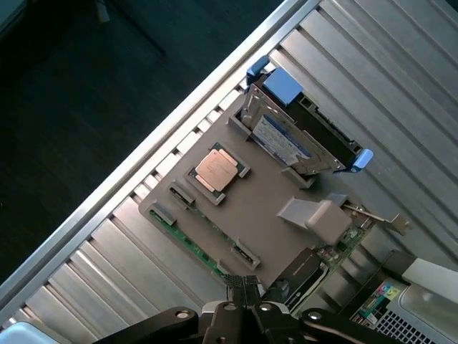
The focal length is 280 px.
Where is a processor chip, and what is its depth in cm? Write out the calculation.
Location: (217, 170)
Edges: (205, 156), (230, 181)
Size in pixels = √((230 - 205)² + (181 - 156)²) = 35 px
Actual size ≈ 4.4 cm
Depth = focal length × actual size / size in pixels = 280 × 4.4 / 35 = 35.2 cm
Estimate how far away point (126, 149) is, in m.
1.20
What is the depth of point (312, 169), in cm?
28.4
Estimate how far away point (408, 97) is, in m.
0.39
